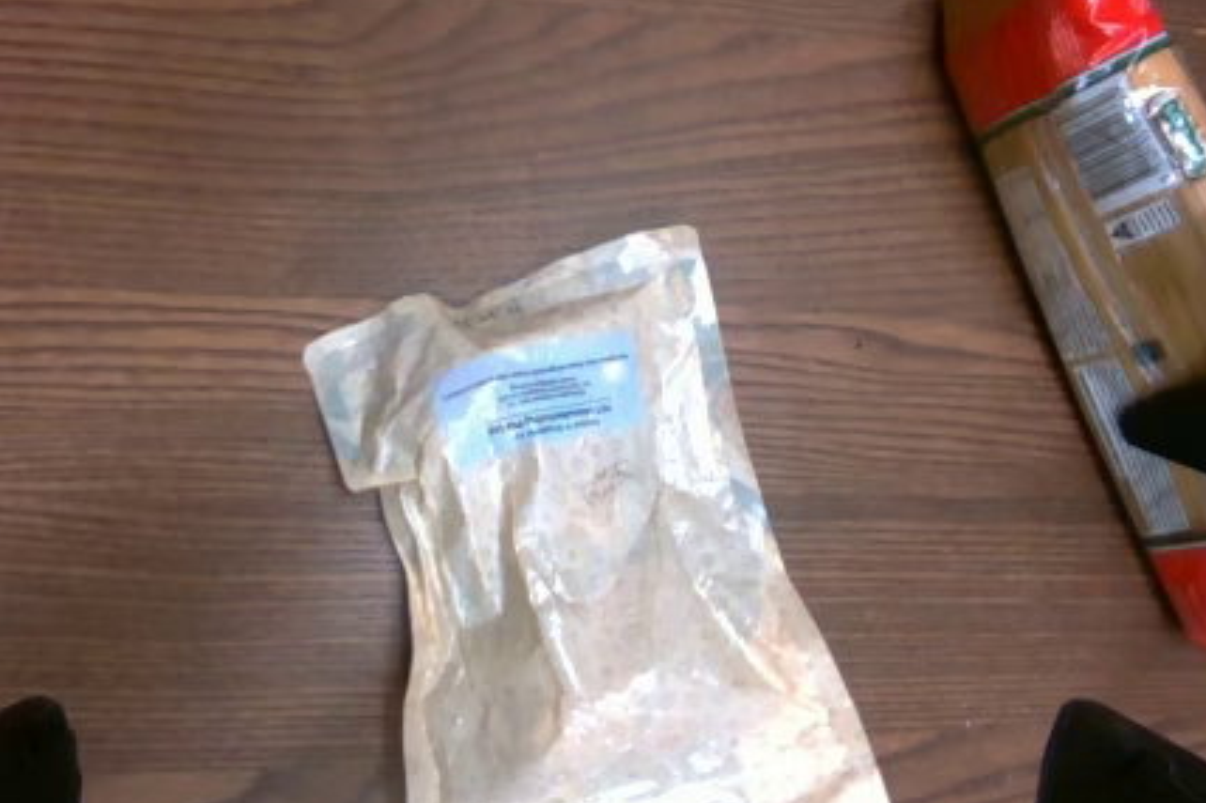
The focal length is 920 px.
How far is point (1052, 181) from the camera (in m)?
0.348
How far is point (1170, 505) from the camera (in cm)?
35.6
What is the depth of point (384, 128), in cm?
34.0
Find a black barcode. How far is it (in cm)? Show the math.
Location: (1122, 170)
Edges: (1085, 91), (1137, 195)
Apparent size = √((1137 - 1085)² + (195 - 91)²) = 116 px
True size ≈ 4.2 cm
Distance = focal length × true size / apparent size = 920 × 4.2 / 116 = 33.3 cm
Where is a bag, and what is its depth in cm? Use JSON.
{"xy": [646, 781], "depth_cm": 29.7}
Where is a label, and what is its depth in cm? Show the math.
Location: (548, 393)
Edges: (527, 344), (550, 440)
Apparent size = √((550 - 527)² + (440 - 344)²) = 99 px
True size ≈ 3.3 cm
Distance = focal length × true size / apparent size = 920 × 3.3 / 99 = 30.7 cm
